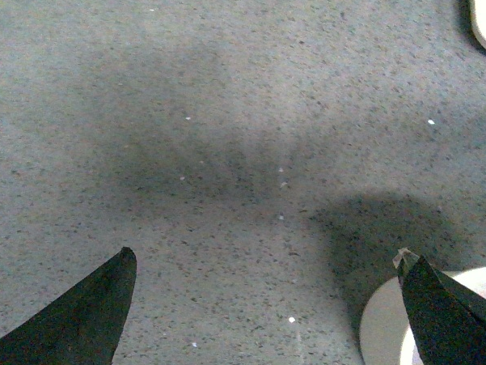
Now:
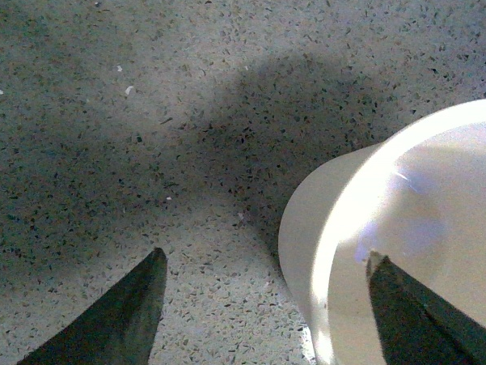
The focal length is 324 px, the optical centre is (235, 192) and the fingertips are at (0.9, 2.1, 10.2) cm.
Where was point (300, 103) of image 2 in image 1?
[397, 226]
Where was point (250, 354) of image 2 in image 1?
out of view
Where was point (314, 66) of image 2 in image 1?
[412, 204]
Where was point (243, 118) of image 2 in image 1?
[354, 224]
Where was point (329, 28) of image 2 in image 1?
[428, 181]
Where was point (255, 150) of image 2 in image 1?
[357, 248]
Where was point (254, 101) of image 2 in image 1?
[365, 215]
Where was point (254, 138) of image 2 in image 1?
[359, 240]
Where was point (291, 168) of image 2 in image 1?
[381, 269]
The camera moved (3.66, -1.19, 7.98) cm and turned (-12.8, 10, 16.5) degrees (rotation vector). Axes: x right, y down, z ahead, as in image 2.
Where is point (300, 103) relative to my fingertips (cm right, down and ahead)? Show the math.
Match in image 1: (397, 226)
Lens distortion: small, but the point shifts too little to triangulate reliably
Estimated depth ≈ 15.9 cm
Right of the camera = (x - centre x) × depth / focal length = (300 - 235) × 15.9 / 324 = 3.2 cm
Down from the camera = (y - centre y) × depth / focal length = (103 - 192) × 15.9 / 324 = -4.4 cm
Offset = (right, down, depth) - fingertips = (3.2, -4.4, 15.9) - (0.9, 2.1, 10.2) = (2.3, -6.5, 5.7) cm
Between the fingers? no
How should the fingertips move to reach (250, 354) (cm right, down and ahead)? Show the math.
Match in image 1: out of view, so can't triangulate
Estimated depth ≈ 16.1 cm
Right of the camera = (x - centre x) × depth / focal length = (250 - 235) × 16.1 / 324 = 0.7 cm
Down from the camera = (y - centre y) × depth / focal length = (354 - 192) × 16.1 / 324 = 8.1 cm
Offset = (right, down, depth) - fingertips = (0.7, 8.1, 16.1) - (0.9, 2.1, 10.2) = (-0.2, 6.0, 5.9) cm
Between the fingers? no
